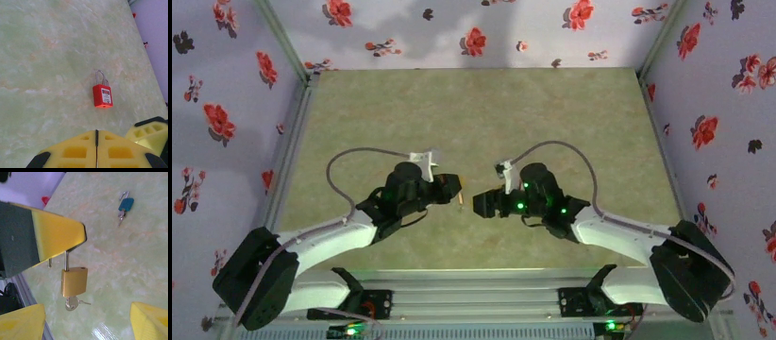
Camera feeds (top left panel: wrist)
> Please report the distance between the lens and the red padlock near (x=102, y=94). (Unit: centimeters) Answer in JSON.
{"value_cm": 29.5}
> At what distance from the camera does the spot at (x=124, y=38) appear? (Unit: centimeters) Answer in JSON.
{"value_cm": 52.0}
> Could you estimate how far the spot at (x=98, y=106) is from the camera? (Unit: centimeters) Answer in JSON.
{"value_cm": 30.1}
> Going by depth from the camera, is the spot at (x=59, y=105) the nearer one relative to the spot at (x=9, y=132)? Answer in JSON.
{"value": false}
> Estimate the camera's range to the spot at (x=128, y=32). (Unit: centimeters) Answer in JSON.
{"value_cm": 57.2}
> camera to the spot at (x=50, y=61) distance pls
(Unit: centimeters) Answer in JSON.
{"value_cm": 26.2}
